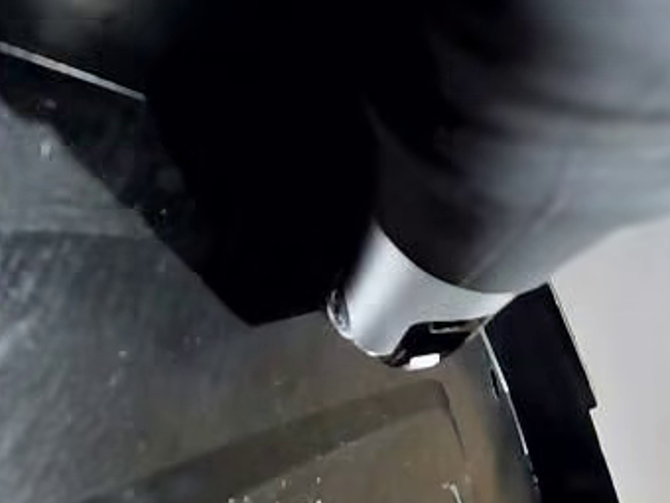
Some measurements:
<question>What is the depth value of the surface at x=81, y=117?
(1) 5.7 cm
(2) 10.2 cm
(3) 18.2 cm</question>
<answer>(2)</answer>
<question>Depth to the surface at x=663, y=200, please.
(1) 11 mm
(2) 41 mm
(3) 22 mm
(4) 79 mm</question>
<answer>(4)</answer>
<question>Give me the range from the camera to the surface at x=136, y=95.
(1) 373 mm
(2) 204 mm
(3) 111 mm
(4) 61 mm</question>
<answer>(3)</answer>
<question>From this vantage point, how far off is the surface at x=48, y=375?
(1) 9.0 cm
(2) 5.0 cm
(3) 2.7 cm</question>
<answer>(1)</answer>
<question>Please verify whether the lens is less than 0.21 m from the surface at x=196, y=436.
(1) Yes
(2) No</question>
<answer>(1)</answer>
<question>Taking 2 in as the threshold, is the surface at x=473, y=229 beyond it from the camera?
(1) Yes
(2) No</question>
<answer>(1)</answer>
